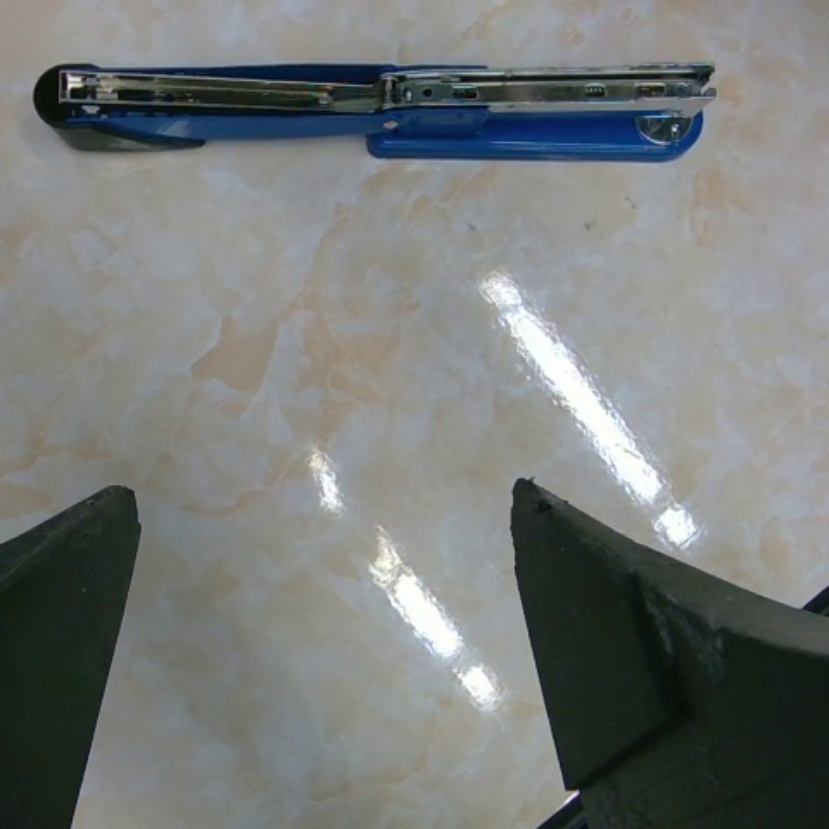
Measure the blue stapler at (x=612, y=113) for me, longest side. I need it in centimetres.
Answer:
Approximately 27.8 cm
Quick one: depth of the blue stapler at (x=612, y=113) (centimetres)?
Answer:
Approximately 28.8 cm
